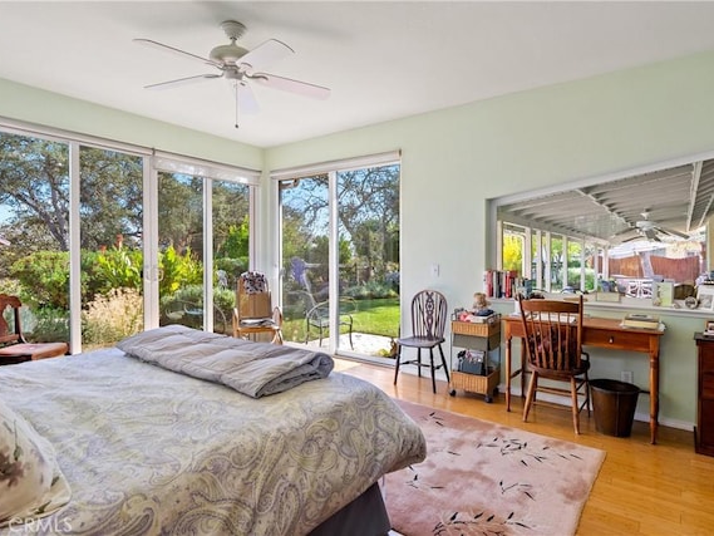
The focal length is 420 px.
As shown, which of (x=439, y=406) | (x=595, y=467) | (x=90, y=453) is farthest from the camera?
(x=439, y=406)

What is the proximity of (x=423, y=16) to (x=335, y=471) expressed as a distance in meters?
2.35

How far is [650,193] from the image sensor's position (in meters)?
3.10

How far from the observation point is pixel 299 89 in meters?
2.69

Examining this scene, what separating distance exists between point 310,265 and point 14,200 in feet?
9.36

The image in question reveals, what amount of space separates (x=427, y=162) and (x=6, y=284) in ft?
12.2

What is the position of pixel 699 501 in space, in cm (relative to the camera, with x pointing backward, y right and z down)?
(-206, 167, 114)

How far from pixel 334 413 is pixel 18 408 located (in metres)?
1.08

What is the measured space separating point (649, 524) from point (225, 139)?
4882mm

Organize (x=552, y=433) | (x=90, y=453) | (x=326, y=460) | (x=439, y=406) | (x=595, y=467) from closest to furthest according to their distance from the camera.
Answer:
(x=90, y=453) → (x=326, y=460) → (x=595, y=467) → (x=552, y=433) → (x=439, y=406)

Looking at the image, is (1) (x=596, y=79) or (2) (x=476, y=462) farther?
(1) (x=596, y=79)

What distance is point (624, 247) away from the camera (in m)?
3.18

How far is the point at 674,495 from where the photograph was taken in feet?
6.92

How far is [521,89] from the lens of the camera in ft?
11.3

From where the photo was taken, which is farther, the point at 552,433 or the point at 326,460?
the point at 552,433

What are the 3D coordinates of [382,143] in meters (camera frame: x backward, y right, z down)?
(-4.34, 0.26, -1.29)

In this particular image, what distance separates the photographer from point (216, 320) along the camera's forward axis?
15.8 feet

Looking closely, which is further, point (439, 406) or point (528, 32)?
point (439, 406)

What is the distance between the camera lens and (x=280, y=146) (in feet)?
17.0

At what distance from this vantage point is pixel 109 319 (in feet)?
12.8

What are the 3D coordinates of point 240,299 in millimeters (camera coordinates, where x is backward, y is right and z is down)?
(-4689, -1312, 352)

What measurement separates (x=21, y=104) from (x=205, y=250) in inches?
79.8

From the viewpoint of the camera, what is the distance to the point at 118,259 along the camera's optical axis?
13.0 feet
